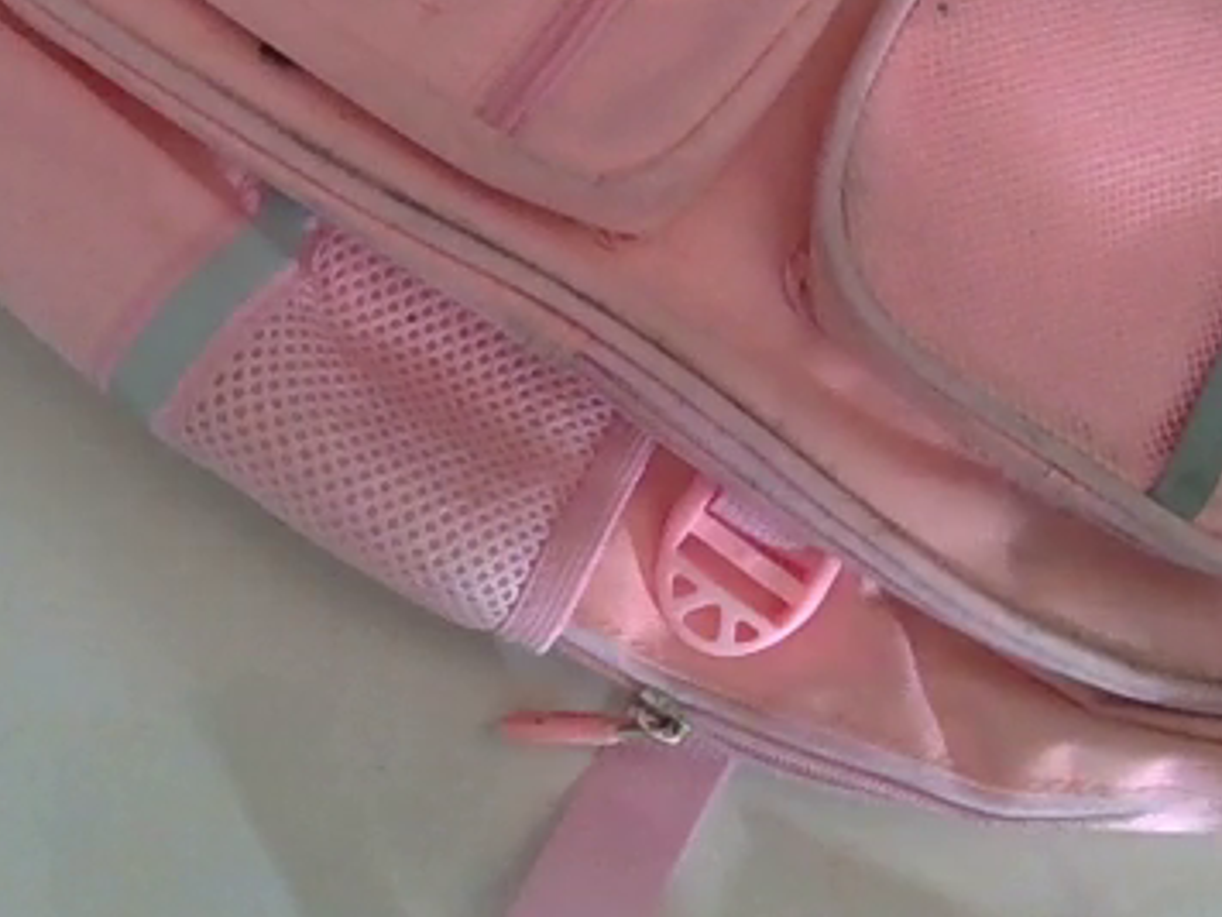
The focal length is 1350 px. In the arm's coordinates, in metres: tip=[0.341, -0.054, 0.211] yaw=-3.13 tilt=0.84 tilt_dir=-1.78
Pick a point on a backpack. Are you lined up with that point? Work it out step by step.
Backpack: pixel (1010, 163)
Going straight down, the gripper lands at: (369, 785)
Offset right in the picture ≈ 0.111 m
Offset up in the picture ≈ 0.112 m
Picture right, in the arm's axes = (cos(yaw), sin(yaw)) = (cos(-3.13), sin(-3.13)) = (-1.000, -0.012)
Picture up, in the arm's axes = (-sin(yaw), cos(yaw)) = (0.012, -1.000)
Move = offset right × picture right + offset up × picture up = 0.111 × (-1.000, -0.012) + 0.112 × (0.012, -1.000) = (-0.110, -0.113) m
Target = tip + move = (0.341, -0.054) + (-0.110, -0.113) = (0.231, -0.167) m
Length of the move = √((-0.110)² + (-0.113)²) = 0.158 m
Lined up (within 0.02 m)? 0.158 ≥ 0.02, so no
